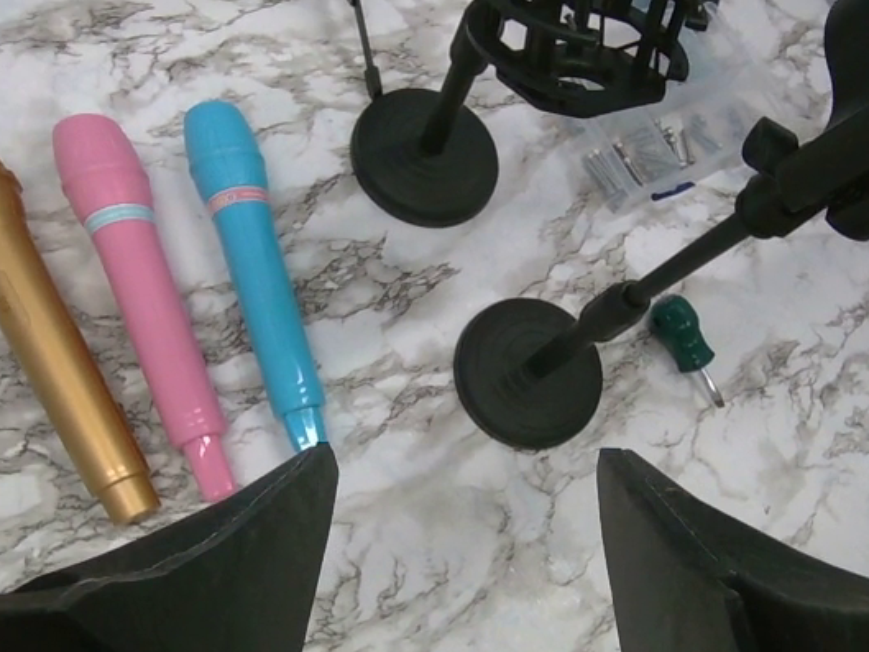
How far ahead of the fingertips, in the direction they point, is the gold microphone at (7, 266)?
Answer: Approx. 185 millimeters
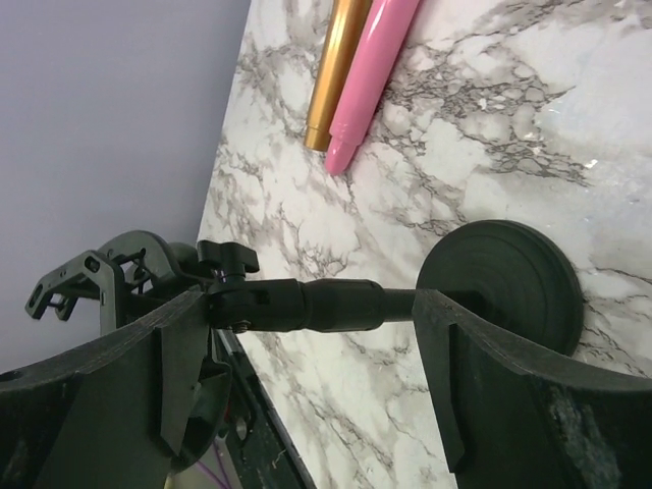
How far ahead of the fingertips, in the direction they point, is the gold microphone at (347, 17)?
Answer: Approx. 300 millimeters
